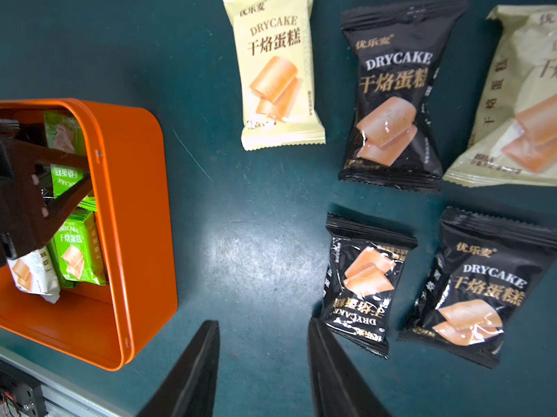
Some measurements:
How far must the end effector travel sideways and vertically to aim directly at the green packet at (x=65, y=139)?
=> Left: 15.4 centimeters, then up: 4.9 centimeters
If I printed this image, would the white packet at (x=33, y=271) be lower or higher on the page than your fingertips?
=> Higher
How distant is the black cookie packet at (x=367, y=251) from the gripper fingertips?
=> 8.6 centimeters
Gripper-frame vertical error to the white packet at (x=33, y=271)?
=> Down: 6.6 centimeters
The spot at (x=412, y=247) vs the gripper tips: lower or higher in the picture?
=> Higher
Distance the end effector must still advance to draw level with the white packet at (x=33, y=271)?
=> 11.1 centimeters
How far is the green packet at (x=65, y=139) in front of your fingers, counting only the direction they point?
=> 12.3 centimeters
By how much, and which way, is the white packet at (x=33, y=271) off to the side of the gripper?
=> Left: 21.8 centimeters
